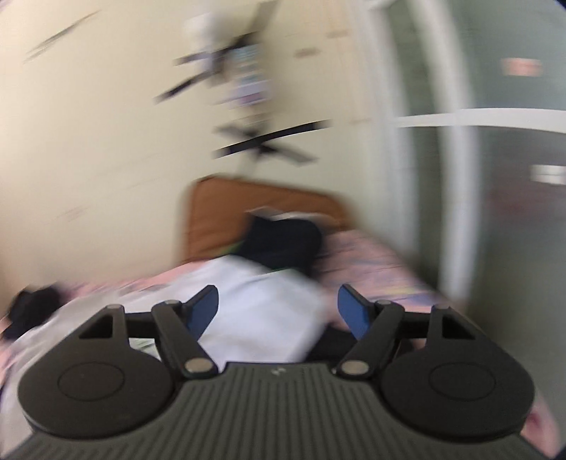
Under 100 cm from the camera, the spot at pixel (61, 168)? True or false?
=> True
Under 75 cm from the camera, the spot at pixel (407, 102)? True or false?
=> True
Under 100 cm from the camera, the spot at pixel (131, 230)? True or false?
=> True
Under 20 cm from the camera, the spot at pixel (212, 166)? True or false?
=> False
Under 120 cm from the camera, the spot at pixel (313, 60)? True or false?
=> True
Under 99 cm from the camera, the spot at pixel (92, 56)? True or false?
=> True
